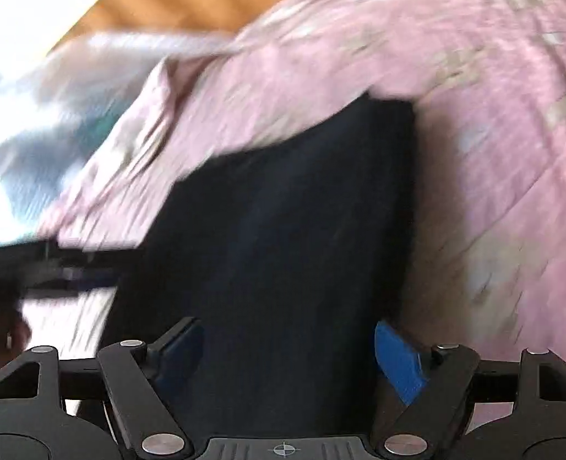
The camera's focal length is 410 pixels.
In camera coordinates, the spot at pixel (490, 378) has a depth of 8.6 centimeters.
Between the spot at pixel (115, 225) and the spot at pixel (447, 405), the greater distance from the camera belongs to the spot at pixel (115, 225).
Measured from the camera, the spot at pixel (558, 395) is 7.2 centimeters away.
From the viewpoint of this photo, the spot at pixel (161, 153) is 52.9 centimeters away.
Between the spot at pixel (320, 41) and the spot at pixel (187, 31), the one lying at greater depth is the spot at pixel (187, 31).
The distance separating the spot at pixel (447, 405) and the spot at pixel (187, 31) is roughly 67.3 centimeters.
